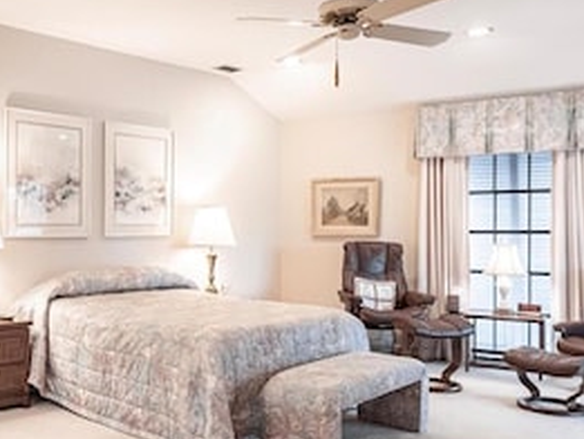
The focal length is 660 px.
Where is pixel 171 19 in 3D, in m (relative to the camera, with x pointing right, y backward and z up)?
(-0.91, -4.86, 1.49)

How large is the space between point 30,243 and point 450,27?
3.61 metres

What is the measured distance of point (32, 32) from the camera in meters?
4.97

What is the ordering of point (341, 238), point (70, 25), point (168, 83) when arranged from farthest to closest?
point (341, 238)
point (168, 83)
point (70, 25)

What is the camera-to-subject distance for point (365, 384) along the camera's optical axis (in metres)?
3.75

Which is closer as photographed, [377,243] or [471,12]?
[471,12]

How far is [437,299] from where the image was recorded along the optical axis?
6823mm

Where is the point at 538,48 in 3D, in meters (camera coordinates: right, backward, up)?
(1.90, -5.84, 1.37)

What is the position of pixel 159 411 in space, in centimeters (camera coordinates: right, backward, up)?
(-77, -372, -110)

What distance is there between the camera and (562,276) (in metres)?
6.34

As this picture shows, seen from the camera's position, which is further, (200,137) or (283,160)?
(283,160)

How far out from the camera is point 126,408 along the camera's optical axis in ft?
12.8

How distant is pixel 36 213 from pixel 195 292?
1.44 metres

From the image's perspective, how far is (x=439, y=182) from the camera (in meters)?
6.93

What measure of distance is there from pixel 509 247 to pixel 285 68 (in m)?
2.59

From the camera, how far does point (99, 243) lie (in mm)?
5531

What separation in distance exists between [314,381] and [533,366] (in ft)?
7.01

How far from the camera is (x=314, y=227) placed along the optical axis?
756 cm

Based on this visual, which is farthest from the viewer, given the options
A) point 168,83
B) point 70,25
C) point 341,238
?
point 341,238

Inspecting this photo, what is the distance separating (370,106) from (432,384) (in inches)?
118

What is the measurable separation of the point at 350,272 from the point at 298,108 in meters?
1.96

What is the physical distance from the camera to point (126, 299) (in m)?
4.69
